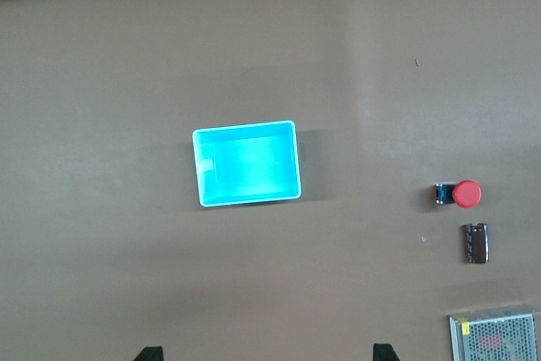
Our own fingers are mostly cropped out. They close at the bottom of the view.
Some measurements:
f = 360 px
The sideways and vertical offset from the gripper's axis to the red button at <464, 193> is 9.6in to the right and 2.8in up.
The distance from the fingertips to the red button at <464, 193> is 16.2in.
